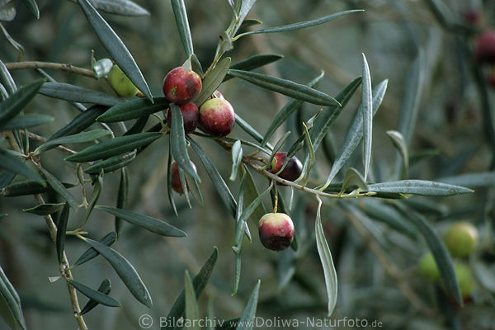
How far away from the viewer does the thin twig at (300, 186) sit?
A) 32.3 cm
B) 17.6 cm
A

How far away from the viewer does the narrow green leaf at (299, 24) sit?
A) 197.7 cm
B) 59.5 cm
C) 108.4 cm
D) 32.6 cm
D

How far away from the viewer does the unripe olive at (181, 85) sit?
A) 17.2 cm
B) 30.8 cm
B

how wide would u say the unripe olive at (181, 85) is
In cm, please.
1.6 cm

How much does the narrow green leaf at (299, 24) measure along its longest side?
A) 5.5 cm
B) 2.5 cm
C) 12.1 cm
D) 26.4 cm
A

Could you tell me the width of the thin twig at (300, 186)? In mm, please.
2 mm

